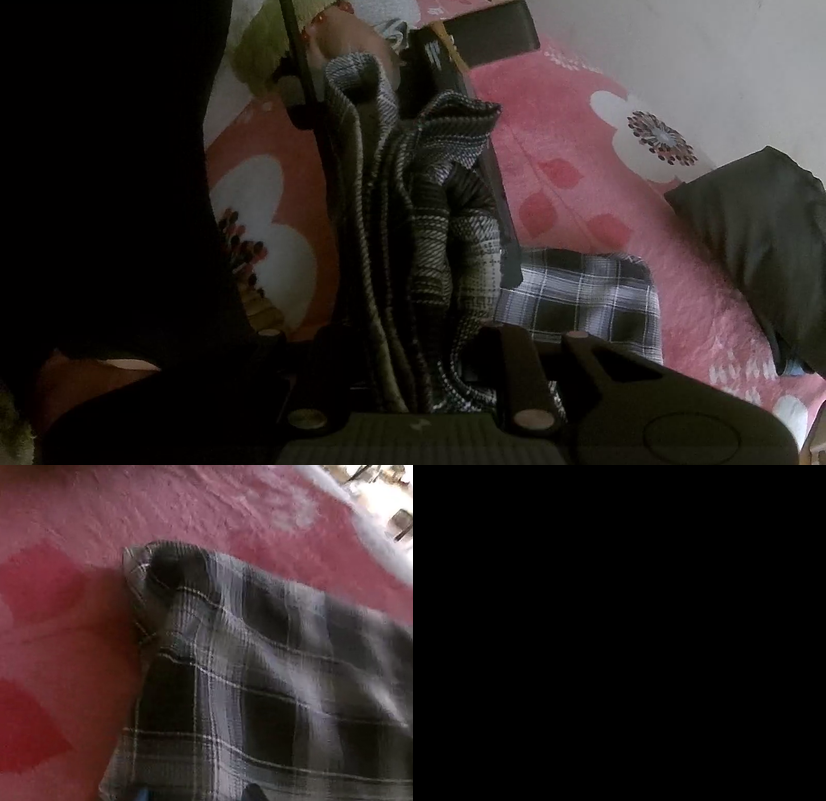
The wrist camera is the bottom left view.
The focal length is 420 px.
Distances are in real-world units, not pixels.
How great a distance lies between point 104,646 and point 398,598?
0.820ft

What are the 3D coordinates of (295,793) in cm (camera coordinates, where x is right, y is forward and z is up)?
(3.8, 16.1, -6.7)

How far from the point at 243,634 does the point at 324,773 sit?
0.241ft

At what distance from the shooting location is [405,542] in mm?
1673

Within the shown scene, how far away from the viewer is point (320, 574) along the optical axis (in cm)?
29.1

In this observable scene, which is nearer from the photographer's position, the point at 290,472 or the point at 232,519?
the point at 232,519

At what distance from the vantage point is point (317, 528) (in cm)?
32.7

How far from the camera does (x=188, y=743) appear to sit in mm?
142

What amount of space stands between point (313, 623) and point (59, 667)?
137 mm

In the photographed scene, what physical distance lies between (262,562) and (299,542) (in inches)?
2.09

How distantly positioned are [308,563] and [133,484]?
0.136 metres

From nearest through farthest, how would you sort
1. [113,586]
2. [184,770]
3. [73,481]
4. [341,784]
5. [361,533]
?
[184,770]
[341,784]
[113,586]
[73,481]
[361,533]

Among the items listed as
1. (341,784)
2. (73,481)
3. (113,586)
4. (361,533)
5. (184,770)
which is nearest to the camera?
(184,770)

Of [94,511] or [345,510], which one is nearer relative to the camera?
[94,511]

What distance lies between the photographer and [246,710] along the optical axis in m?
0.169

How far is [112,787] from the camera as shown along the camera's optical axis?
0.138m

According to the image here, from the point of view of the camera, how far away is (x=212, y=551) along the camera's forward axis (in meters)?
0.205

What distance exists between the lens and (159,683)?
15.6cm

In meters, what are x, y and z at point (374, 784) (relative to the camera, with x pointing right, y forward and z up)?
(0.083, 0.177, -0.071)

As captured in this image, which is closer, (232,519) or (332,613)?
(332,613)

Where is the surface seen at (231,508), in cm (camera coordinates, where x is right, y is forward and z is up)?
(1.9, 29.4, 9.3)

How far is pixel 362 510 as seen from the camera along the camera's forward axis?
0.388 meters

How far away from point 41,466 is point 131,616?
0.141 m
